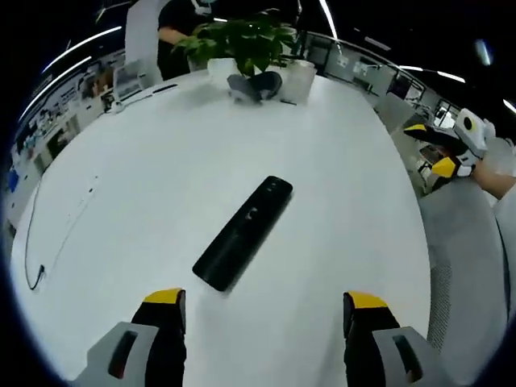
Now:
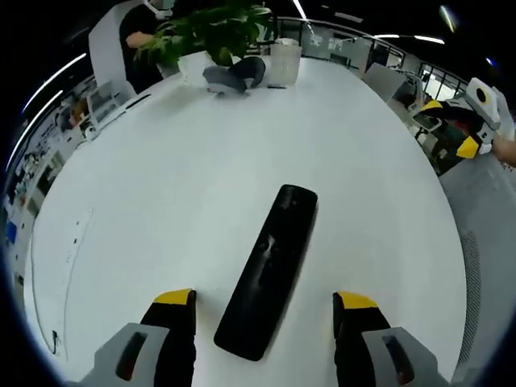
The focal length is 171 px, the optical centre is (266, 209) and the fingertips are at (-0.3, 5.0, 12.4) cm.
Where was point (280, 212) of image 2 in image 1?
[262, 192]
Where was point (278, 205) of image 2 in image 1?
[262, 188]
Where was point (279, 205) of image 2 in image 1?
[263, 188]
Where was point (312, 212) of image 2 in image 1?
[285, 197]
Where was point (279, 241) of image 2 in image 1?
[258, 210]
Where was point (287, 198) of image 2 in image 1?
[269, 184]
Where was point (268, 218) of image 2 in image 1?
[251, 197]
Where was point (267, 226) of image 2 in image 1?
[250, 199]
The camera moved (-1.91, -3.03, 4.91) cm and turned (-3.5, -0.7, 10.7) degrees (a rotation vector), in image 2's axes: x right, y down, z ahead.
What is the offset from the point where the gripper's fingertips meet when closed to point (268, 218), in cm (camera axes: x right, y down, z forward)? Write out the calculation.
Same point in image 1: (251, 197)
Lens distortion: small
Without the rotation = (251, 197) rotated by (3.5, 0.7, -10.7) degrees = (250, 189)
Disparity in y = 189 − 218 = -29 px
Pixels from centre = 189 − 209 = -20 px
Depth = (focal length × move down − pixels from centre × move ahead) / disparity = (171 × (-3.03) − (-20) × 4.91) / (-29) = (-518.13 − (-98.2)) / (-29) = -419.93 / (-29) = 14.5 cm
Right of the camera = (x − centre x) × depth / focal length = (268 − 266) × 14.5 / 171 = 0.2 cm
Down from the camera = (y − centre y) × depth / focal length = (218 − 209) × 14.5 / 171 = 0.8 cm
Offset = (right, down, depth) − fingertips = (0.2, 0.8, 14.5) − (-0.3, 5.0, 12.4) = (0.5, -4.2, 2.1) cm
Between the fingers? no
